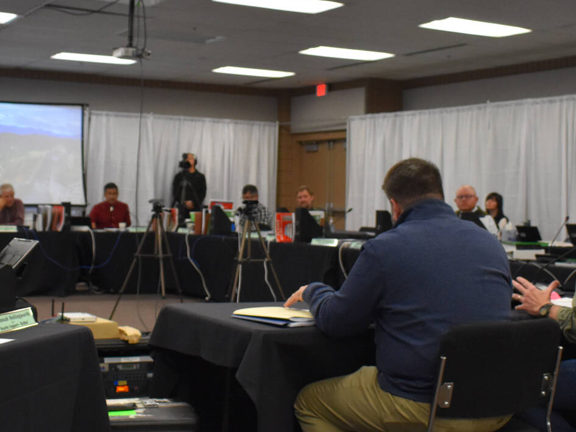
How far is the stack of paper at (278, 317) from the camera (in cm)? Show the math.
Edges: (232, 314), (314, 317)
Physical span ≈ 26.9 cm
Apparent span = sqrt((314 - 232)^2 + (317 - 314)^2) = 82 px
Focal length ≈ 890 px
Distance from the camera = focal length * physical span / apparent span = 890 * 26.9 / 82 = 292.0 cm
